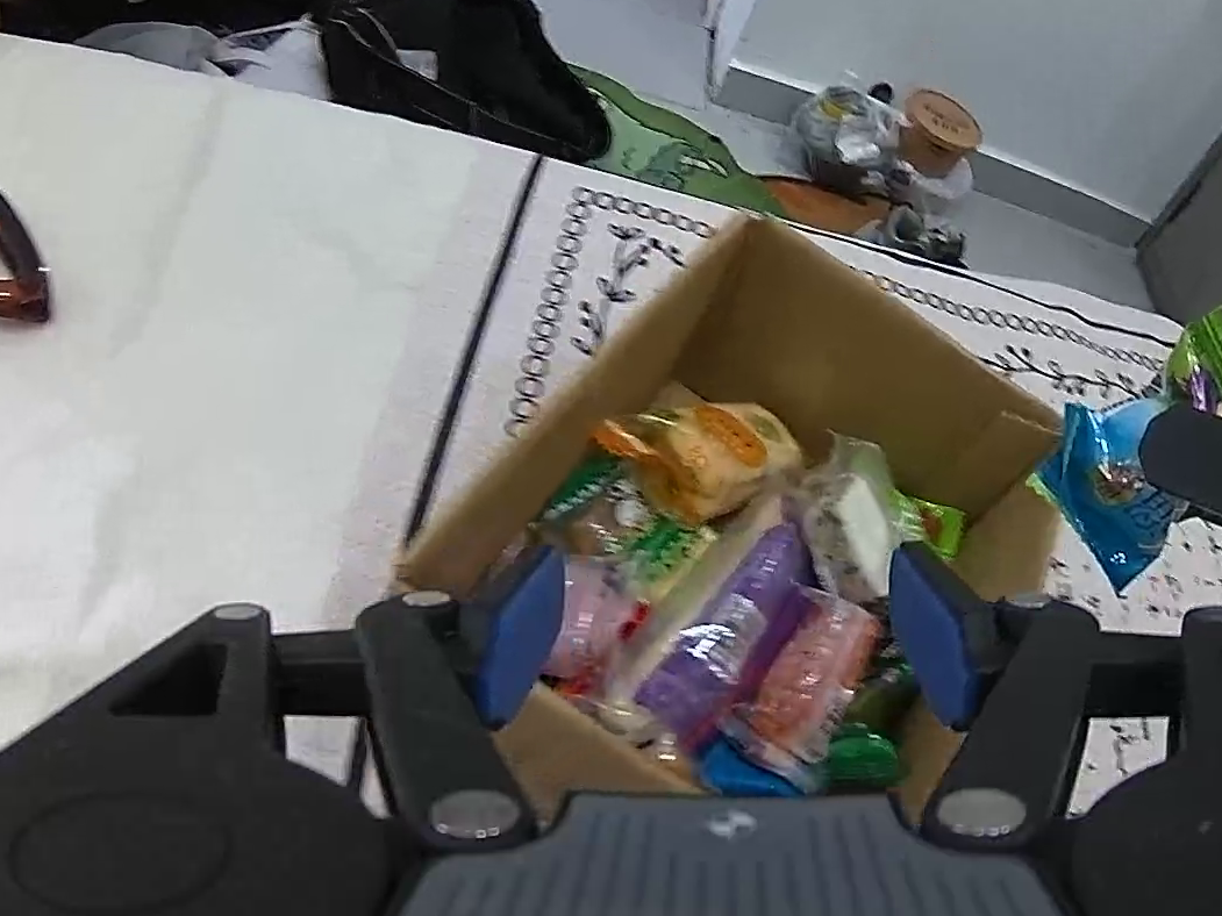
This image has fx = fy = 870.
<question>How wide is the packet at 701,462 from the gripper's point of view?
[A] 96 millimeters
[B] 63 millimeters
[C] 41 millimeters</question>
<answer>C</answer>
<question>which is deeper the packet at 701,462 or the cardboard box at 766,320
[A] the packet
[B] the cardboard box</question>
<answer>B</answer>
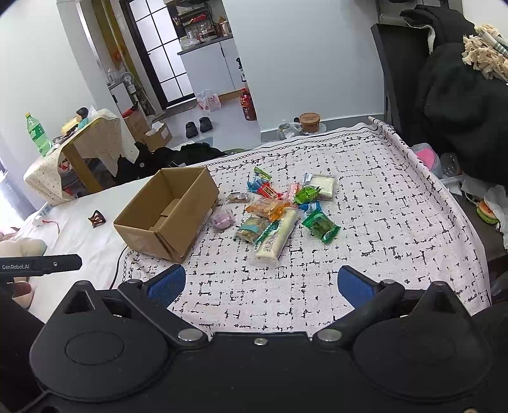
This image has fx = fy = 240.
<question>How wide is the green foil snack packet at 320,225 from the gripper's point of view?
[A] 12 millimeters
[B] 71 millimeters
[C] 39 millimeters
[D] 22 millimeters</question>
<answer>C</answer>
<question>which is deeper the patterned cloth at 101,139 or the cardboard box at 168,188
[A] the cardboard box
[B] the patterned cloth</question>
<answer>B</answer>
